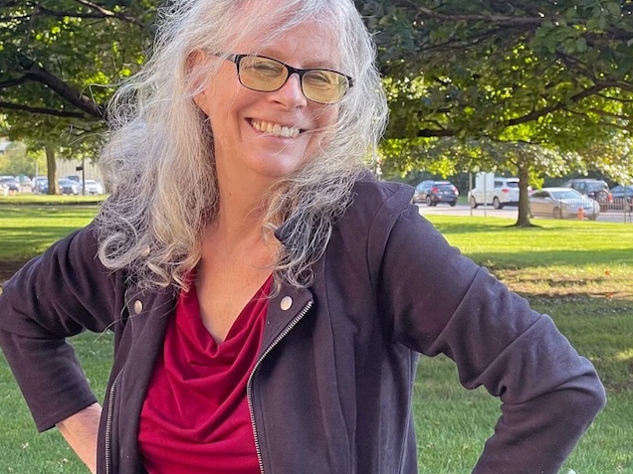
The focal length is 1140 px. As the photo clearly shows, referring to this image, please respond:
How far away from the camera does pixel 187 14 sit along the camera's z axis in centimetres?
200

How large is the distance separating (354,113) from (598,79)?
9.11m

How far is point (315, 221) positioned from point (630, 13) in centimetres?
642

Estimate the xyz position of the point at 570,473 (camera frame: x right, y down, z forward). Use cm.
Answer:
(126, 118, 584)

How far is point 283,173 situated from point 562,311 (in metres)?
11.6

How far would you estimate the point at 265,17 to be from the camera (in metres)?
1.88

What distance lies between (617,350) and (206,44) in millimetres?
8913

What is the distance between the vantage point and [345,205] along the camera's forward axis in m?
1.84

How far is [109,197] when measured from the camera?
2.29 meters

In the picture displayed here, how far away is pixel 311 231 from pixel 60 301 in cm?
61

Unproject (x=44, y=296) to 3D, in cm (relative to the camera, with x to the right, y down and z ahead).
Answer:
(-53, 12, 218)

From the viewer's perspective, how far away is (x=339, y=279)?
5.89 ft

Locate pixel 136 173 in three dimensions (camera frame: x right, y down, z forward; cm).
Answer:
(-36, -13, 225)

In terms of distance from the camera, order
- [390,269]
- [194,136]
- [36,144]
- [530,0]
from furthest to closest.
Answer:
[36,144], [530,0], [194,136], [390,269]

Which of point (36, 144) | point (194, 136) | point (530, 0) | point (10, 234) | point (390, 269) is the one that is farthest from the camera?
point (36, 144)

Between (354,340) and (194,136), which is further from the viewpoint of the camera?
(194,136)

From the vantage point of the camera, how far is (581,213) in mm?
41697

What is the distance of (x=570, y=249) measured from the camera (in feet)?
78.9

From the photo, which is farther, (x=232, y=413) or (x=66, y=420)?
(x=66, y=420)

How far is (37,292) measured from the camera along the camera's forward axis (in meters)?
2.19

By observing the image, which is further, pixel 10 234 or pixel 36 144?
pixel 36 144

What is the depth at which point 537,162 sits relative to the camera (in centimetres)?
3116

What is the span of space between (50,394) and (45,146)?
35.5 m
